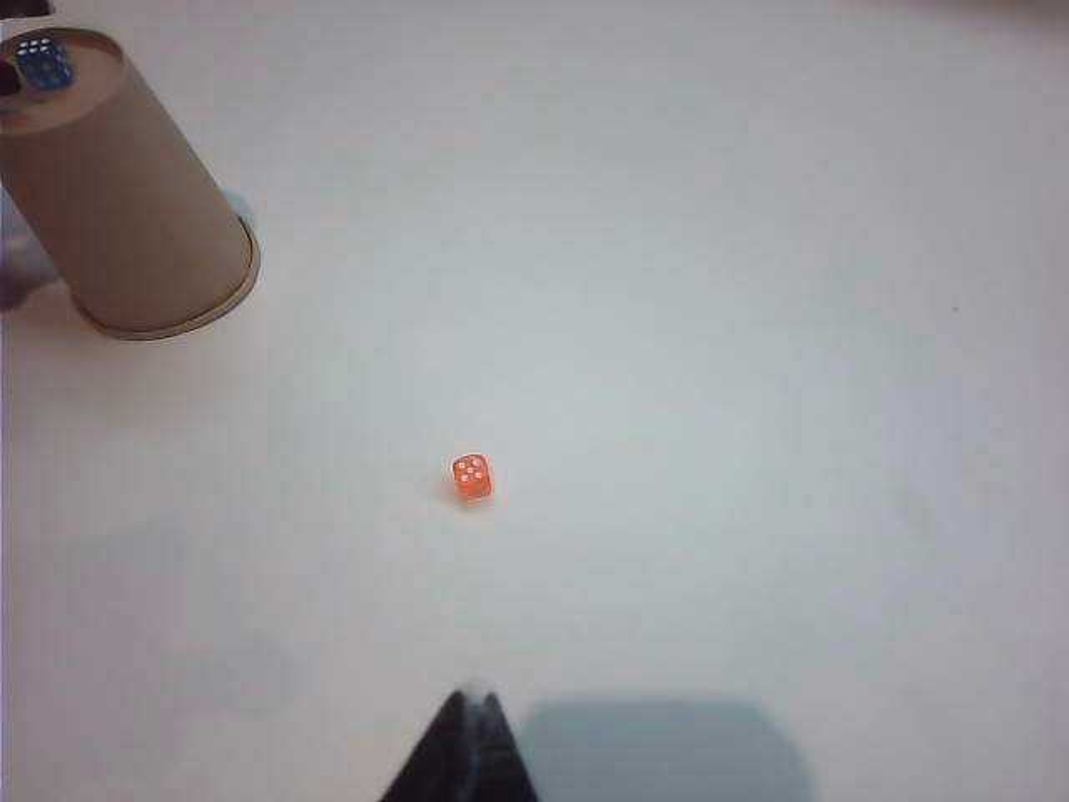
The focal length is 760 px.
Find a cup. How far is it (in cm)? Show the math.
Position in the image: (136, 201)
Edges: (33, 235), (179, 131)
Size in pixels = sqrt((179 - 33)**2 + (235 - 131)**2) = 179 px
True size ~ 6.3 cm
Depth = focal length * true size / size in pixels = 760 * 6.3 / 179 = 26.7 cm
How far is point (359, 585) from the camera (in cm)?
25.5
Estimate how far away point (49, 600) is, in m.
0.25
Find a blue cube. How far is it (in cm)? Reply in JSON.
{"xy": [45, 64], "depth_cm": 23.8}
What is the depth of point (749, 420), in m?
0.29
